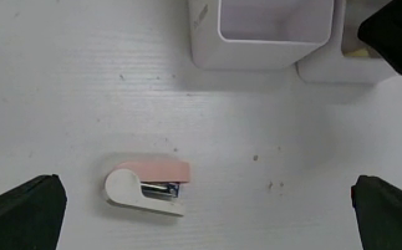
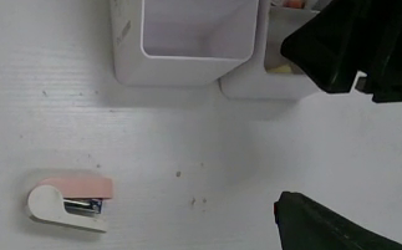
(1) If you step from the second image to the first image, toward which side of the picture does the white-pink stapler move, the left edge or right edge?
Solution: Right edge.
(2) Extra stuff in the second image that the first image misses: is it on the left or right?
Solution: Right.
